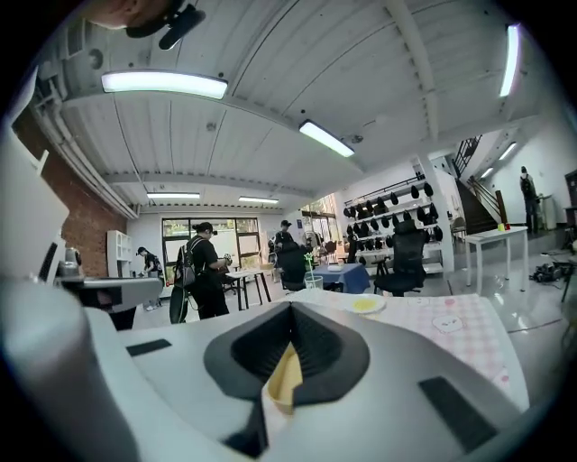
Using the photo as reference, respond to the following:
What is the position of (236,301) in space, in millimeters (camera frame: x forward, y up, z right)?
(2984, -1624, -1314)

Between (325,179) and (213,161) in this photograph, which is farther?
(325,179)

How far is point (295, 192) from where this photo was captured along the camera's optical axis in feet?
14.436

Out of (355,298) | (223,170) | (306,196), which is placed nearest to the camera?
(355,298)

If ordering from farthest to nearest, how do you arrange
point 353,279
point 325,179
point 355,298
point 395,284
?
1. point 325,179
2. point 353,279
3. point 395,284
4. point 355,298

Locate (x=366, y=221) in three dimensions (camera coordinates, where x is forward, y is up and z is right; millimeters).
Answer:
(2977, 312, 1783)

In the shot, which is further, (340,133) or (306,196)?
(306,196)

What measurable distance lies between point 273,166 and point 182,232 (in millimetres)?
3821

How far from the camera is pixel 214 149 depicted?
2.013m

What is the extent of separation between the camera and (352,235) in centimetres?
289.0

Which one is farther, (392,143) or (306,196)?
(306,196)

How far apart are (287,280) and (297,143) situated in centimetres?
250.2

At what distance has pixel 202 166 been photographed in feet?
7.751

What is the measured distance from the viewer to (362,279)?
1723mm

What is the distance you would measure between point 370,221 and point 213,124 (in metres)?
3.506

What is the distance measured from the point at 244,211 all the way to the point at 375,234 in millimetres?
4492

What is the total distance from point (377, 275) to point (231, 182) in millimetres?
3590

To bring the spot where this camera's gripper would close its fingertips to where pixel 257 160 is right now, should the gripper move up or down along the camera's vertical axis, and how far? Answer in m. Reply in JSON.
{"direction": "up", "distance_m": 1.622}

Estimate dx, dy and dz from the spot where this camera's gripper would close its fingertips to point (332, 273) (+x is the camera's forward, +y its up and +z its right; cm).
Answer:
(154.3, -44.2, 52.8)

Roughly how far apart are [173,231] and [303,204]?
480.5 centimetres

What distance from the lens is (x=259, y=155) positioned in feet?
8.148

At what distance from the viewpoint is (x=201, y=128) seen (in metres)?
1.505

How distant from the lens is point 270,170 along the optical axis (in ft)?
10.271

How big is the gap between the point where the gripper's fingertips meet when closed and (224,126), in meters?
2.458

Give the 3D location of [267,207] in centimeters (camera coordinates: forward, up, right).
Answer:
(552.2, 110.2, -97.6)

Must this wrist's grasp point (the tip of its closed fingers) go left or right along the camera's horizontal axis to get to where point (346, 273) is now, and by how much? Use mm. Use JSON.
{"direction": "right", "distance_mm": 683}

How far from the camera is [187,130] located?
1.438 meters
